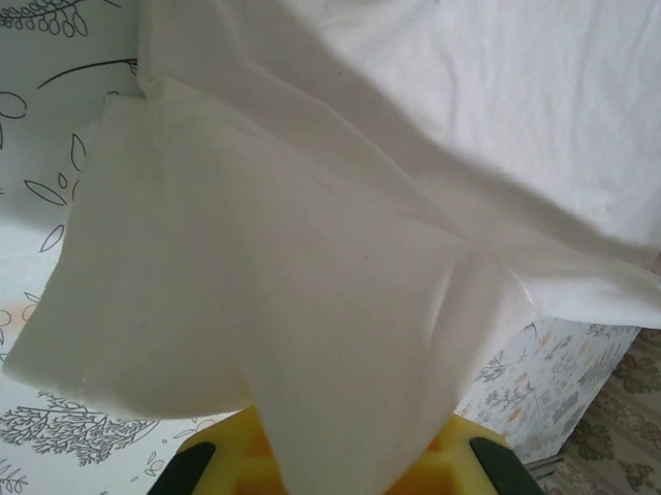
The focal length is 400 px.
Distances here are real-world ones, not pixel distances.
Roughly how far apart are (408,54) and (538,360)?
37.0cm

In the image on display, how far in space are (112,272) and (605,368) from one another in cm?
71.6

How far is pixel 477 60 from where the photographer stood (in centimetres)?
18.8

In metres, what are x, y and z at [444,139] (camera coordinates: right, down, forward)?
(0.055, -0.054, 0.198)

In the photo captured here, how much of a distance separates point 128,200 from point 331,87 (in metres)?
0.08

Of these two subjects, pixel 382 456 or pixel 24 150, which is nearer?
pixel 382 456

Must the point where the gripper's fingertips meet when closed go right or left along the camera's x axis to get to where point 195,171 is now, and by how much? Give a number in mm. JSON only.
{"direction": "left", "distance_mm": 38}

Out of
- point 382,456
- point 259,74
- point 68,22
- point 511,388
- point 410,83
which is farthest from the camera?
point 511,388

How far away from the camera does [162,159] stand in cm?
11.4

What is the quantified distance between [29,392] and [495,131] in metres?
0.24

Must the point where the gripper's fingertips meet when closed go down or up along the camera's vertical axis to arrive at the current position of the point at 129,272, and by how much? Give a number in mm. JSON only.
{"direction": "up", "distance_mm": 27}

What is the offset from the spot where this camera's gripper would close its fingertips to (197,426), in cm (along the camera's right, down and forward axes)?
(-6.5, 4.8, 9.0)

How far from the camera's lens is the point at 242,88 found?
0.13 metres

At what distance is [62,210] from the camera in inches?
4.65

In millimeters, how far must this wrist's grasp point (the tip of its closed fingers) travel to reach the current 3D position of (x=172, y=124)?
88

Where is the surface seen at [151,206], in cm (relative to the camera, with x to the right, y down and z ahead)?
(-5.3, -1.2, 11.6)

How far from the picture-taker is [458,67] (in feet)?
0.60

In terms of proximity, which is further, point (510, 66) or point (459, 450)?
point (510, 66)

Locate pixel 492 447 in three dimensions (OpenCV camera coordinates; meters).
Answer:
(0.025, 0.031, 0.062)

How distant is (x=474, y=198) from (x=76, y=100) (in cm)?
19.8

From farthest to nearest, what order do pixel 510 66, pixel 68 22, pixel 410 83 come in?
pixel 510 66
pixel 410 83
pixel 68 22

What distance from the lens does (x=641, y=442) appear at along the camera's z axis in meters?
0.64

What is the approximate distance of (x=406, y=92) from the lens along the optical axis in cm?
17.2

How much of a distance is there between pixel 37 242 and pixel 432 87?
0.16 meters

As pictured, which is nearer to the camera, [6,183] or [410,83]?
[6,183]

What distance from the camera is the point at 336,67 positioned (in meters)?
0.15

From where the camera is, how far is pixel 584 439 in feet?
2.28
